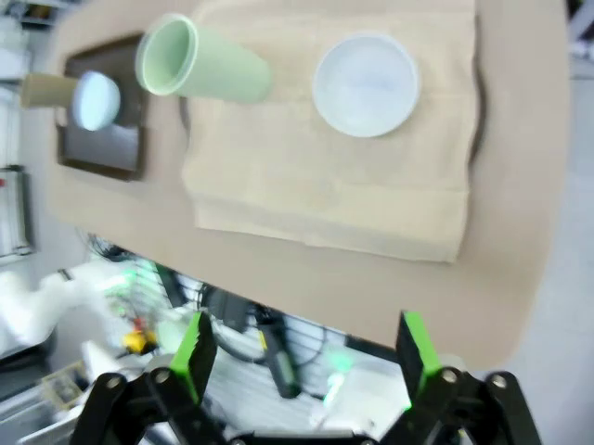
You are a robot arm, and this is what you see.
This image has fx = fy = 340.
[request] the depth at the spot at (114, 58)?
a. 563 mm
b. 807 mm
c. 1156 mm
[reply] a
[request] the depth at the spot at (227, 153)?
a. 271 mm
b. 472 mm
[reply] b
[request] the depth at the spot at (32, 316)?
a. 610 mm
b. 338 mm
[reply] a
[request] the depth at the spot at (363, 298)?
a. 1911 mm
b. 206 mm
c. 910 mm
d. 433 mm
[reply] d
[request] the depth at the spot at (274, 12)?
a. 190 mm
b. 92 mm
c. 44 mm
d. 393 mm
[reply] d
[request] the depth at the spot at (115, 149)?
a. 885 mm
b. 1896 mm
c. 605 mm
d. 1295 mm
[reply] c
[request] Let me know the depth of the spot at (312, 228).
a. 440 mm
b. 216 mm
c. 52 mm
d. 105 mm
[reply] a
